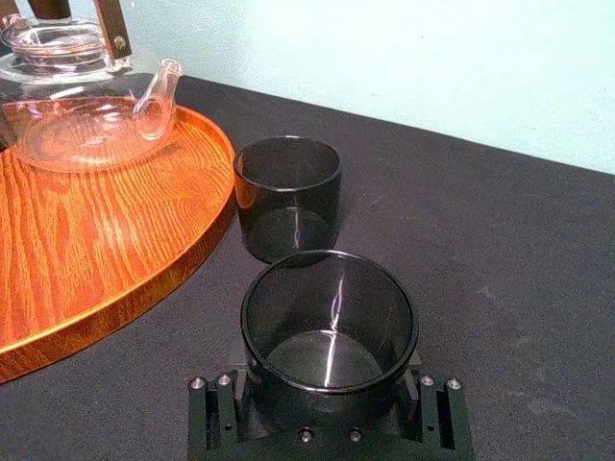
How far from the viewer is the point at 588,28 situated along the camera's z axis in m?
0.30

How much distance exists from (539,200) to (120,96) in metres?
0.34

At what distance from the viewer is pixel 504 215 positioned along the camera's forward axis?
285 millimetres

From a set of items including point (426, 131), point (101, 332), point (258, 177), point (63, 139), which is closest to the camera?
point (101, 332)

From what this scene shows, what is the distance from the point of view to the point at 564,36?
308mm

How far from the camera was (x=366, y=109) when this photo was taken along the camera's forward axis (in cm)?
42.4

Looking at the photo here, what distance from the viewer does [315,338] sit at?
0.19 metres

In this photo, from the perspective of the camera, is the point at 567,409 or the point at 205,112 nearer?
the point at 567,409

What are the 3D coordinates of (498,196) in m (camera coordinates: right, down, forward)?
(0.153, -0.032, 0.304)

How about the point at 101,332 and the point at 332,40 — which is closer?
the point at 101,332

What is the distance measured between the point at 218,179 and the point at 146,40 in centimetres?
35.2

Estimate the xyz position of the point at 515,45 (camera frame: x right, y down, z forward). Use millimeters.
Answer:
(180, -166, 327)

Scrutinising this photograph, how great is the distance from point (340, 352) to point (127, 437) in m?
0.10

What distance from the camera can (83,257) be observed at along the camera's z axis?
9.37 inches

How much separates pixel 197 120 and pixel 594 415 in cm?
36.7

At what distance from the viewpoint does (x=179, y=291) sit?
0.729 ft

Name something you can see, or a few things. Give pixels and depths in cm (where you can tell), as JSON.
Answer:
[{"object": "glass", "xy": [328, 323]}, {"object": "round wooden tray", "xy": [86, 249], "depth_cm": 24.4}]

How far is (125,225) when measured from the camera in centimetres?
26.3
